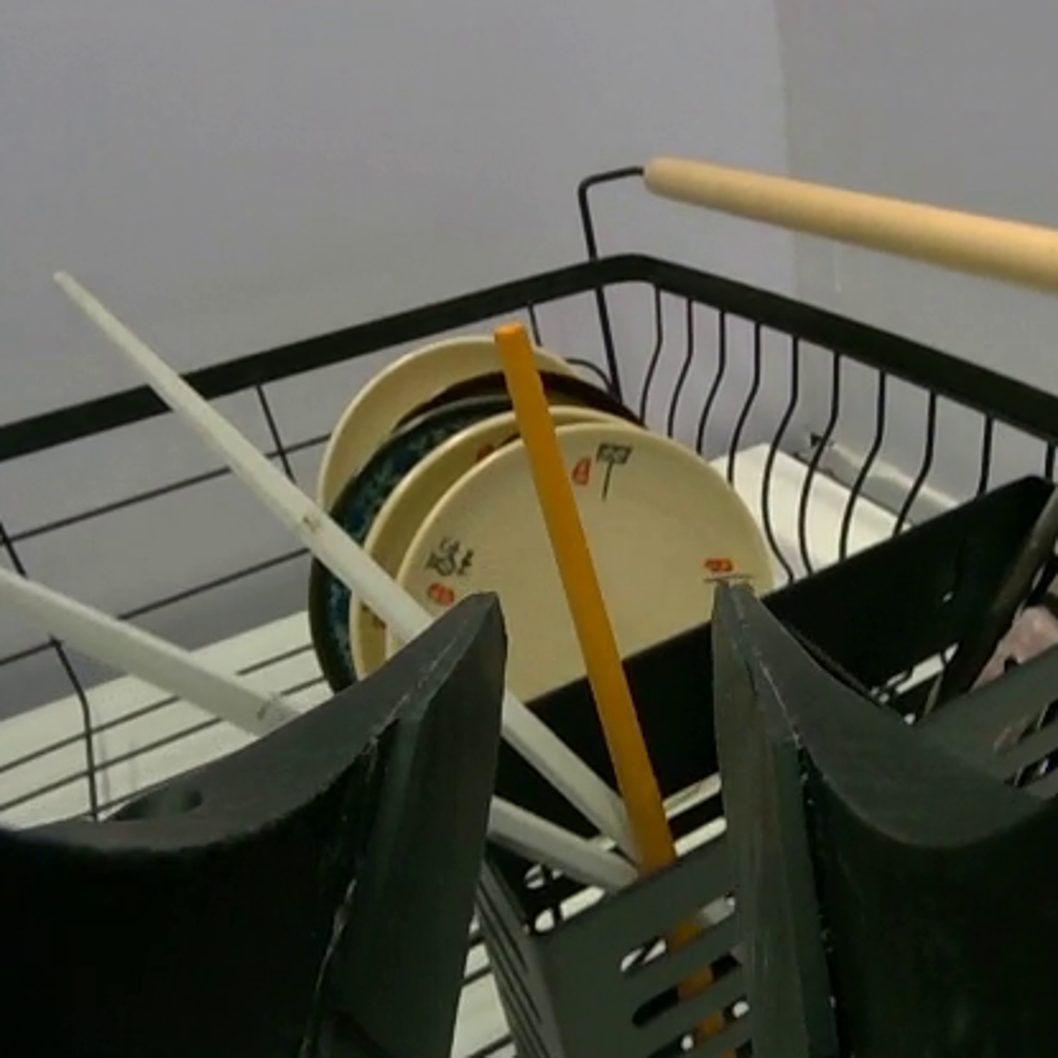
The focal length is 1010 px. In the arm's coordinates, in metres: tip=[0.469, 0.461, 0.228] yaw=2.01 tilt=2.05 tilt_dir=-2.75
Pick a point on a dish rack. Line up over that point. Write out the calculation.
Dish rack: pixel (577, 975)
Spot straight below the gripper: (634, 808)
Gap right in the image ≈ -0.010 m
Gap up in the image ≈ -0.019 m
Image right, in the arm's axes = (cos(yaw), sin(yaw)) = (cos(2.01), sin(2.01)) = (-0.425, 0.905)
Image up, in the arm's axes = (-sin(yaw), cos(yaw)) = (-0.905, -0.425)
Move = gap right × image right + gap up × image up = -0.010 × (-0.425, 0.905) + (-0.019) × (-0.905, -0.425) = (0.021, -0.001) m
Target = tip + move = (0.469, 0.461) + (0.021, -0.001) = (0.490, 0.460) m
Distance to move = √(0.021² + (-0.001)²) = 0.021 m
Lined up to begin with (within 0.02 m)? 0.021 ≥ 0.02, so no
